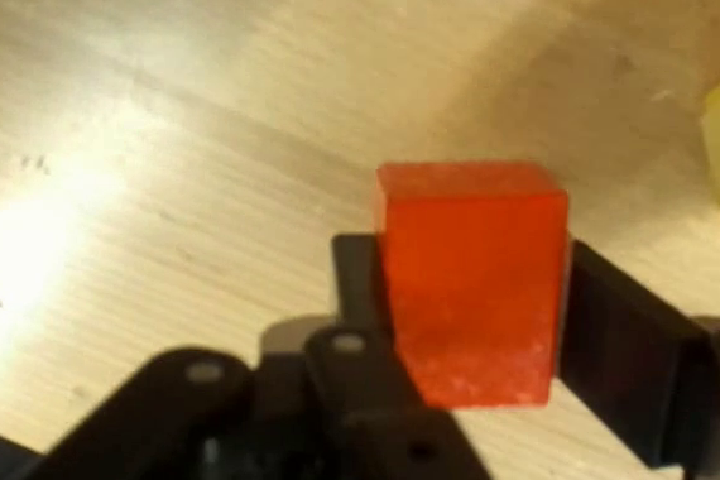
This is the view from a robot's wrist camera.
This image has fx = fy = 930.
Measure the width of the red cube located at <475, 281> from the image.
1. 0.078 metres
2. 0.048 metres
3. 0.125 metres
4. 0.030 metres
4
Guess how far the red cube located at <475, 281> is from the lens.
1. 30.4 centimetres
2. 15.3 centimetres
2
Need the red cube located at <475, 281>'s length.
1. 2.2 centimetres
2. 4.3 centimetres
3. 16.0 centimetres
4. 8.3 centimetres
2
